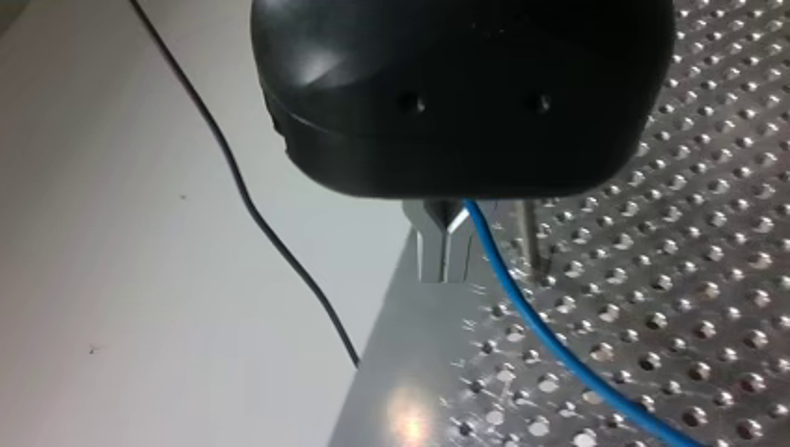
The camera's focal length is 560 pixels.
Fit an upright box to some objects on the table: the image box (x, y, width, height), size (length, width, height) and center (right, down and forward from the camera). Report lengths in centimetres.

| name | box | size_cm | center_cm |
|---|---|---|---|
| metal rod | [516, 199, 28, 84] | [1.2, 0.9, 5.3] | [6.5, 1.0, 26.7] |

